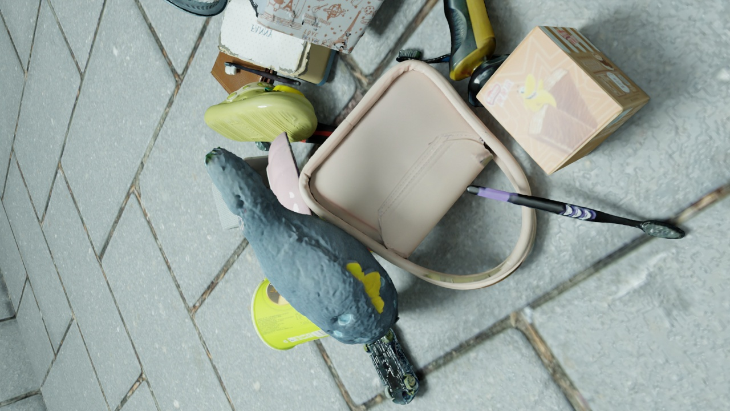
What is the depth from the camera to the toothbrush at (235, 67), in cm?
74.6
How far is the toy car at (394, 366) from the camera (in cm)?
68.1
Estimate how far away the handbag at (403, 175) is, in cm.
54.7
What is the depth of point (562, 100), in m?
0.410
